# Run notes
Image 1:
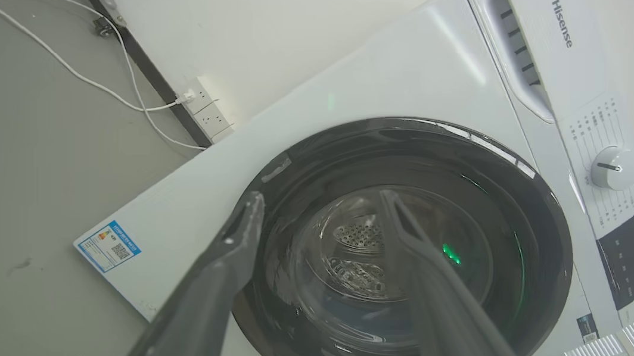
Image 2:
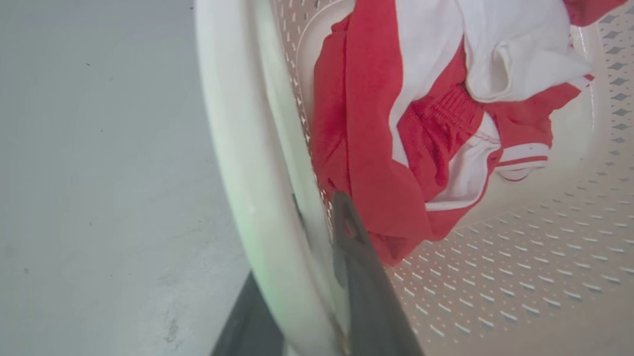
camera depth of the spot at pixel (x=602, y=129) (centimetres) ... 25.4
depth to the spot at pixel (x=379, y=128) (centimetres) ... 17.2
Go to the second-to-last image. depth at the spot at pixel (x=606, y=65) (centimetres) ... 32.1
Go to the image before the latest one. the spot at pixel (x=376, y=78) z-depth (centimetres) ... 34.6
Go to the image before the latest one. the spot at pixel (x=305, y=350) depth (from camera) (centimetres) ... 49.4
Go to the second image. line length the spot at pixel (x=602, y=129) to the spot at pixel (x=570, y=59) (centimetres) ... 12.6
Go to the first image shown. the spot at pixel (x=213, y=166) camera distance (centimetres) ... 43.1
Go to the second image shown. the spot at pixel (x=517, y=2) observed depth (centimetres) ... 15.7
